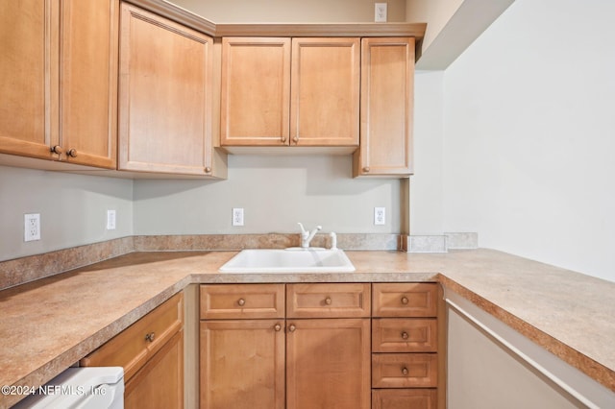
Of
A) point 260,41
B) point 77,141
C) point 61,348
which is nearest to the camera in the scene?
point 61,348

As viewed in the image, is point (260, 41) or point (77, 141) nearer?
point (77, 141)

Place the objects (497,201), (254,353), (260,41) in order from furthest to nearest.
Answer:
(497,201) > (260,41) > (254,353)

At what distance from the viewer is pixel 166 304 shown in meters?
1.17

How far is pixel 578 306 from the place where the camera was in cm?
90

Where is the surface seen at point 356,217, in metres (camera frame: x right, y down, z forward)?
(0.35, 0.09, 2.03)

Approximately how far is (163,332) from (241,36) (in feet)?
5.37

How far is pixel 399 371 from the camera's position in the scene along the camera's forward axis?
4.62 feet

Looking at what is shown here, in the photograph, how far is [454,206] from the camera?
2.03 meters

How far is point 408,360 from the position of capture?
1.41 metres

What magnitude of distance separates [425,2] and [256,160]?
1.41 m

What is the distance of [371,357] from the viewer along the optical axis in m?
1.40

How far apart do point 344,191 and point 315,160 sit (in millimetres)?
302

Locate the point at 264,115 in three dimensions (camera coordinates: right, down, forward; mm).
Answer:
(-258, -536, 1699)

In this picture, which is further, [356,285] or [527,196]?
[527,196]

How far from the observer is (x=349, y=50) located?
1.70m

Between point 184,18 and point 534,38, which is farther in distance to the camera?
point 534,38

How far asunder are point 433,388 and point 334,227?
42.0 inches

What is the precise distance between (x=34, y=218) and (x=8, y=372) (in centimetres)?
95

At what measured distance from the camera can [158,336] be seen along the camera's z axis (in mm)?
1111

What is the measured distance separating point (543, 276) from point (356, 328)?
0.89 metres

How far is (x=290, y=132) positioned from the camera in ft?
5.57

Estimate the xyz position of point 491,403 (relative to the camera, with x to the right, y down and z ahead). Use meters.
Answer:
(0.67, 0.73, 1.03)
